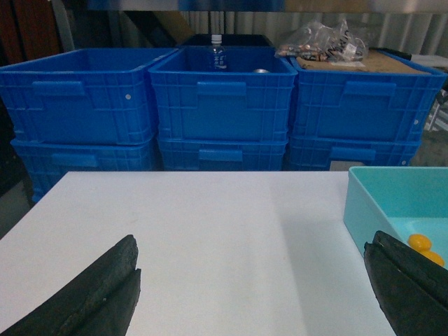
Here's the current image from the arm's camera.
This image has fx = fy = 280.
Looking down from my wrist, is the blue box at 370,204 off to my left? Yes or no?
No
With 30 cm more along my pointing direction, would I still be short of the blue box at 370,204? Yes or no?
No
